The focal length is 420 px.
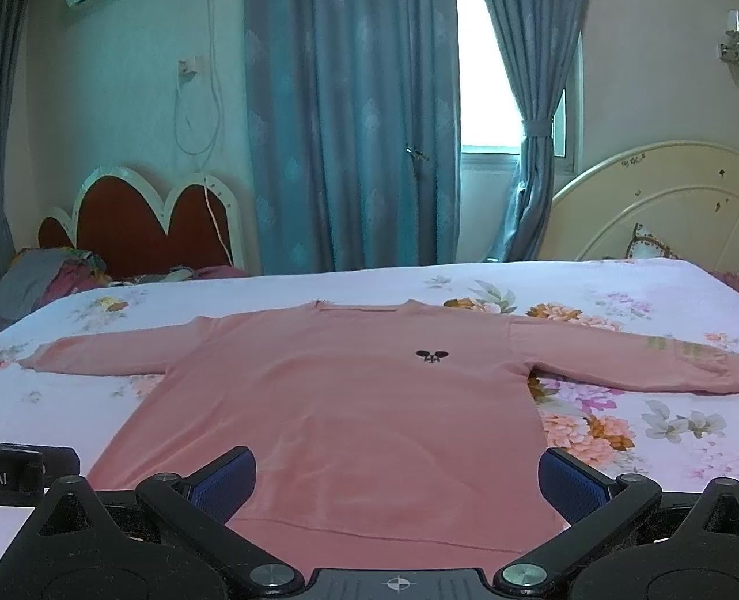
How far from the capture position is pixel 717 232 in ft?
4.853

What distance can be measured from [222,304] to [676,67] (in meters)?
2.004

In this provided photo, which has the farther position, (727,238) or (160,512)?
(727,238)

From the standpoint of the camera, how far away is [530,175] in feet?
5.041

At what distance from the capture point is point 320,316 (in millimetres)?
744

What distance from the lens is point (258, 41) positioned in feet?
4.926

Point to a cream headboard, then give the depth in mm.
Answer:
(687, 203), 1475 mm

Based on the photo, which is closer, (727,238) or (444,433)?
(444,433)

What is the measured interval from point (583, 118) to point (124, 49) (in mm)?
2196

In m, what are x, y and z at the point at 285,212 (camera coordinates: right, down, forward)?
(-0.348, -0.364, 1.732)

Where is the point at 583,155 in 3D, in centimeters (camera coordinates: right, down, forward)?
(88.4, -63.2, 158.2)

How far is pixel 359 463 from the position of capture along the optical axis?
393 mm

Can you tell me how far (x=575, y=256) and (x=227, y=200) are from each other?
1515mm

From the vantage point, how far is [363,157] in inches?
63.92

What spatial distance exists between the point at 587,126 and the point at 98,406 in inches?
73.63

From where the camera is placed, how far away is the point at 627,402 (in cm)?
44.1

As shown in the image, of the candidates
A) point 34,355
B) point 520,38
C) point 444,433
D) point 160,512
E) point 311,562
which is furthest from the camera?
point 520,38

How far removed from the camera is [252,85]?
5.135 ft
